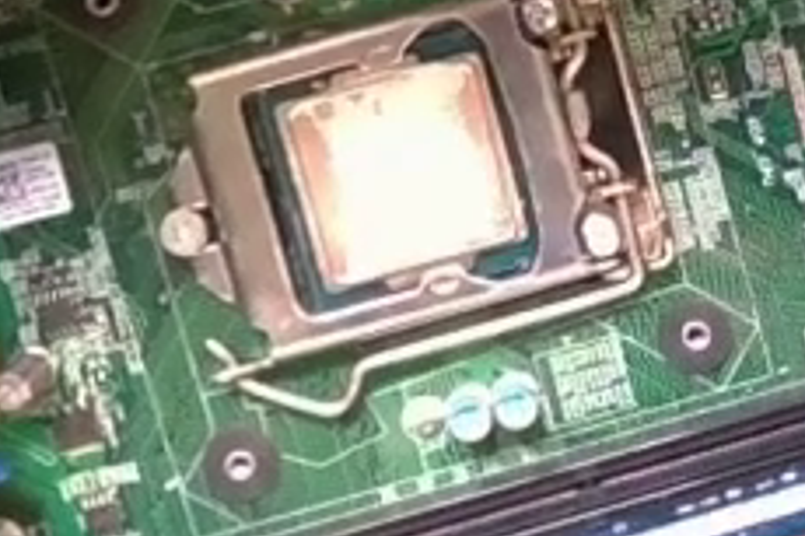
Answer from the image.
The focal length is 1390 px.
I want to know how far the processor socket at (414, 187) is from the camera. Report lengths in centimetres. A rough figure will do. 21 cm
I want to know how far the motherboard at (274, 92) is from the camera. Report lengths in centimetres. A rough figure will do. 21 cm
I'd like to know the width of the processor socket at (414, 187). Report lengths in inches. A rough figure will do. 2 in
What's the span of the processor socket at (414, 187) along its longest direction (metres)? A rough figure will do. 0.07 m
